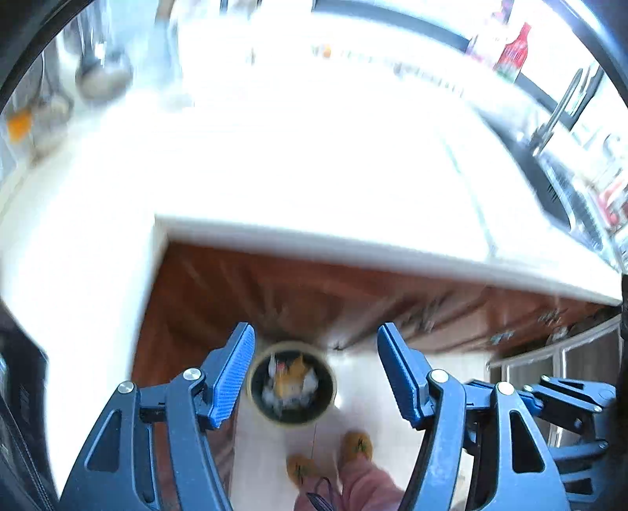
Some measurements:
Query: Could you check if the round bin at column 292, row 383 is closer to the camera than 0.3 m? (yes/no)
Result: No
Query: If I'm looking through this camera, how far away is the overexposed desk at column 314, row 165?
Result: 0.214 m
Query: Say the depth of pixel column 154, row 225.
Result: 0.179 m
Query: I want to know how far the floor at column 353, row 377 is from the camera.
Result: 0.820 m
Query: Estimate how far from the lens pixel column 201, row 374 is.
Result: 0.072 m
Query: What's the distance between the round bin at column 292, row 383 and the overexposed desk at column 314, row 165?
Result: 0.662 m
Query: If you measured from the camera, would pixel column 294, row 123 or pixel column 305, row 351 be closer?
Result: Pixel column 294, row 123
